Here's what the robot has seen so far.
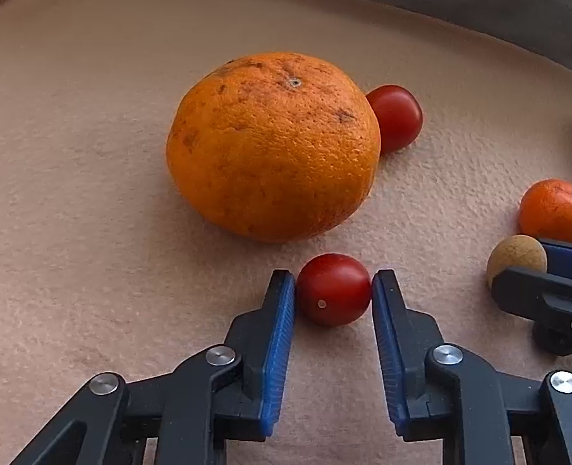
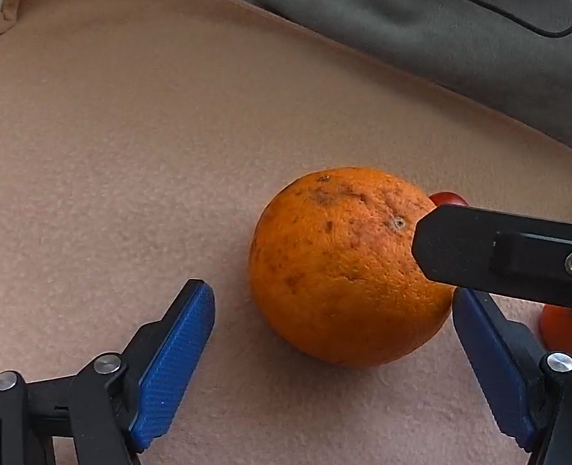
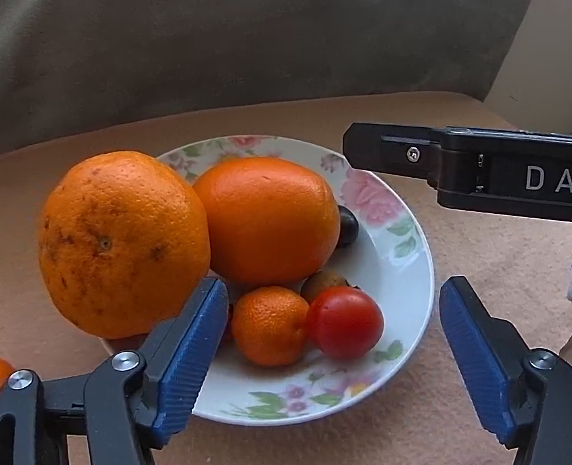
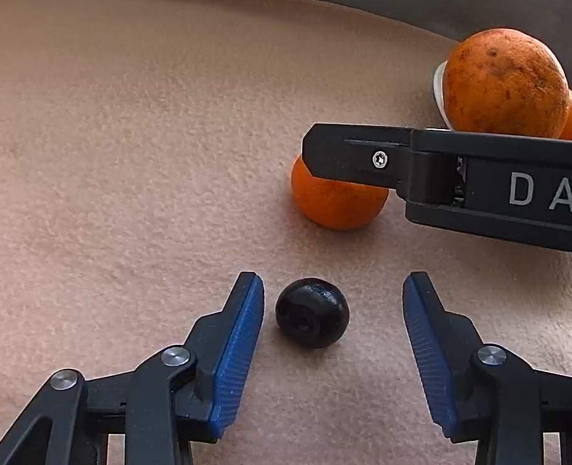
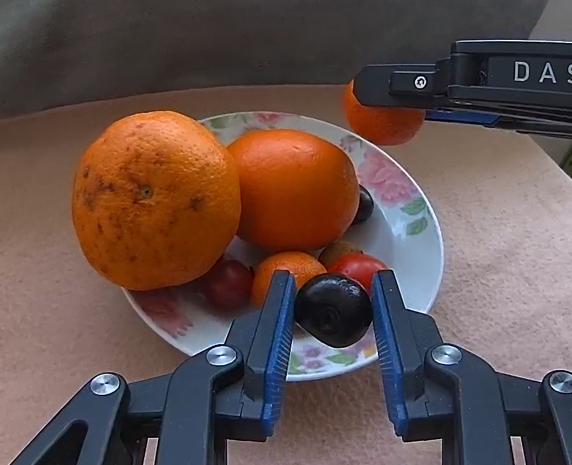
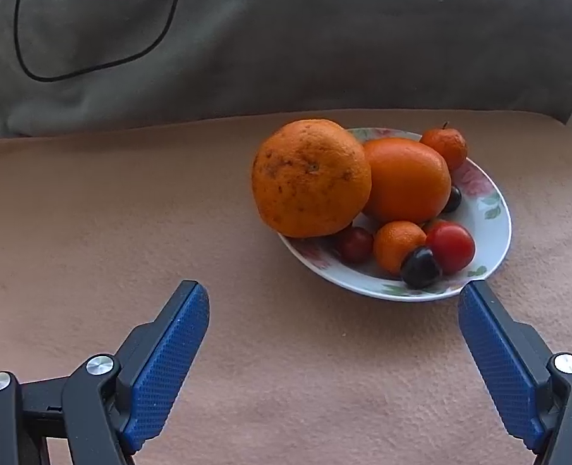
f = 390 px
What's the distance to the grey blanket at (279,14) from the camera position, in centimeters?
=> 28.4 centimeters
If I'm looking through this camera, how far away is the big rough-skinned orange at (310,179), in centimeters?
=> 21.2 centimeters
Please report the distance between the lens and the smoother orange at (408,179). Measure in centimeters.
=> 24.4 centimeters
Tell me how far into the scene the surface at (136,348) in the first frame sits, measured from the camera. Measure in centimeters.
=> 10.9 centimeters
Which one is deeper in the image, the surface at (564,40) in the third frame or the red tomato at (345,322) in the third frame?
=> The surface at (564,40) in the third frame
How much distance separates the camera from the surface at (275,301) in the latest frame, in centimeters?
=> 24.5 centimeters
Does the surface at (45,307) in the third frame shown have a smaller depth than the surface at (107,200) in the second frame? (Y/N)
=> N
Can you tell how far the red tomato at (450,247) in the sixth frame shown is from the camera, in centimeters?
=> 22.2 centimeters
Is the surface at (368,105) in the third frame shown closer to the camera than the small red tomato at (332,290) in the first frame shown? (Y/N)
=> N
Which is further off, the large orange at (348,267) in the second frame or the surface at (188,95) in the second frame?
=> The surface at (188,95) in the second frame
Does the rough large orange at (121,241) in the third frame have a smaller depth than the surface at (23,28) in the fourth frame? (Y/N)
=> Y
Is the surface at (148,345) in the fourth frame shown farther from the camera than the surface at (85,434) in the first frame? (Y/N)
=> Y
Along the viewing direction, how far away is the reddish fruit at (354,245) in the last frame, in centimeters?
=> 25.2 centimeters
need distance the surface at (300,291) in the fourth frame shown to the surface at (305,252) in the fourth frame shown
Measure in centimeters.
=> 3.1 centimeters
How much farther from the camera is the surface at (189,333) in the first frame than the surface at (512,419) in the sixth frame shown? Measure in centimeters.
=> 4.6 centimeters
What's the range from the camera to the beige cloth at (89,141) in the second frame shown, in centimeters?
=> 14.7 centimeters
